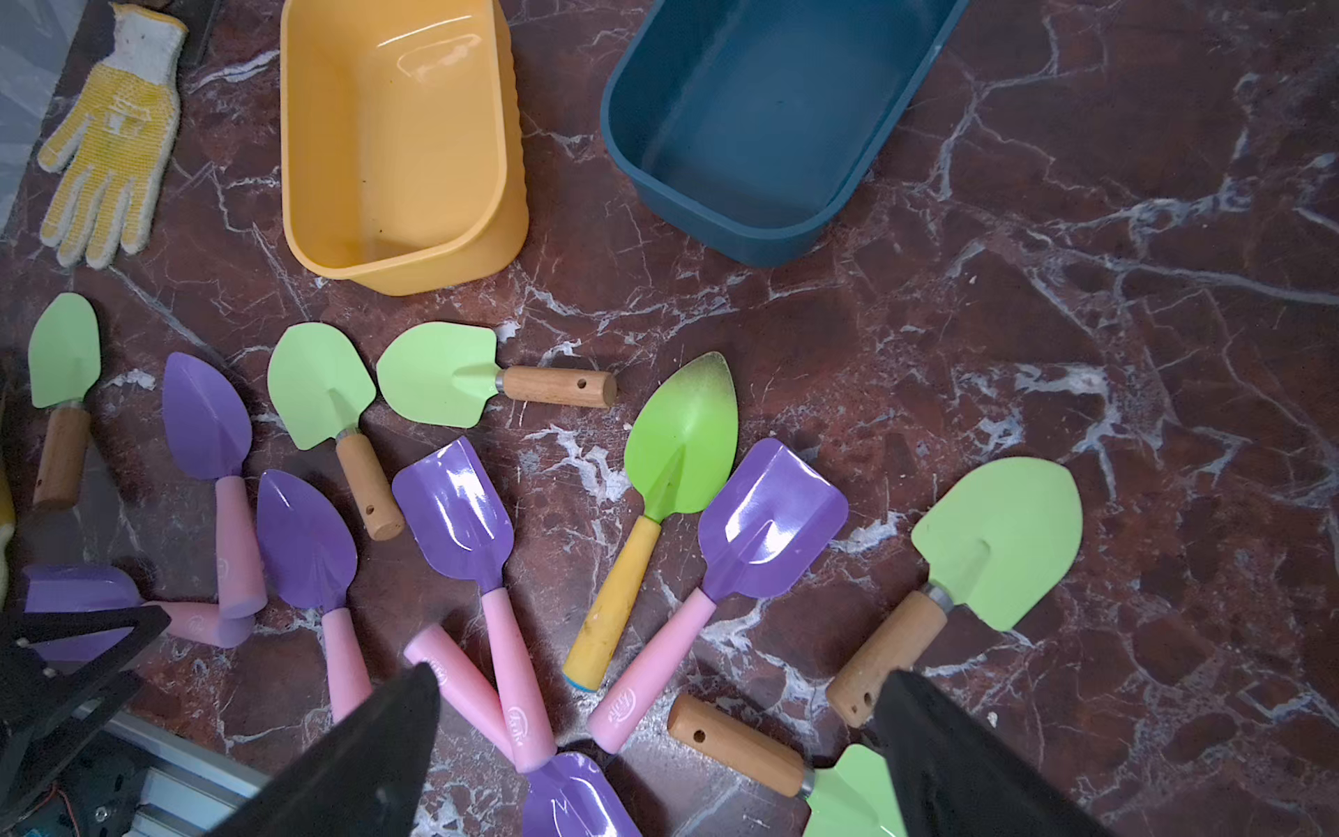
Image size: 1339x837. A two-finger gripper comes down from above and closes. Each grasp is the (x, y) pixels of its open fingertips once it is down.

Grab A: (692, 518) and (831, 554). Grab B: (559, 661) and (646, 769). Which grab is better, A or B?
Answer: A

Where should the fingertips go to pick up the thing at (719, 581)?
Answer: [[690, 503], [797, 603]]

